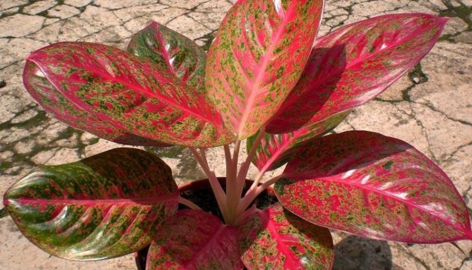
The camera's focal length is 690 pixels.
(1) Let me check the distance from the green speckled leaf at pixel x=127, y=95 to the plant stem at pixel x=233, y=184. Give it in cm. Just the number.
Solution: 17.7
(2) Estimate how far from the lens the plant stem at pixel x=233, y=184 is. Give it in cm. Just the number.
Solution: 65.2
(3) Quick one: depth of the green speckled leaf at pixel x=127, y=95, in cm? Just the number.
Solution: 51.2
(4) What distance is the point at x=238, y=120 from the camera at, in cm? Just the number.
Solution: 57.4
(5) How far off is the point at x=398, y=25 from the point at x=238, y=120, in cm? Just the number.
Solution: 15.4
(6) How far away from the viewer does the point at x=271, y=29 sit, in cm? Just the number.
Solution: 57.4
